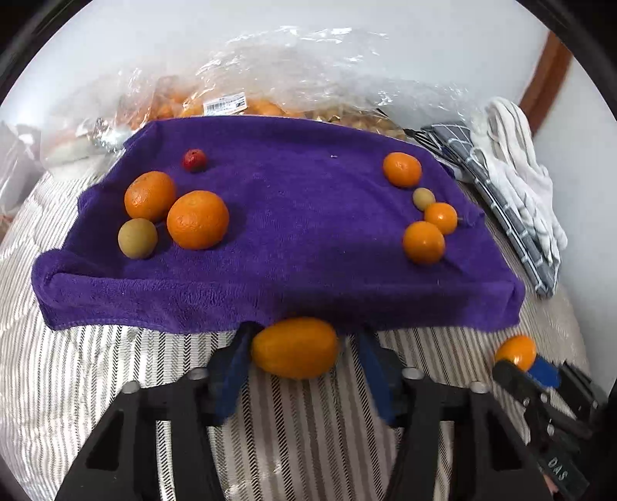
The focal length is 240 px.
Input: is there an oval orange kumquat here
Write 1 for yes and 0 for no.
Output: 1
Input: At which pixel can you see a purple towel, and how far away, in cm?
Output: (293, 208), 18.1 centimetres
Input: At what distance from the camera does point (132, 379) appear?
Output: 9.3 centimetres
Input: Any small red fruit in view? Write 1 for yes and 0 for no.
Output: 1
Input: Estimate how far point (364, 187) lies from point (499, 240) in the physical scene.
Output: 20.8 centimetres
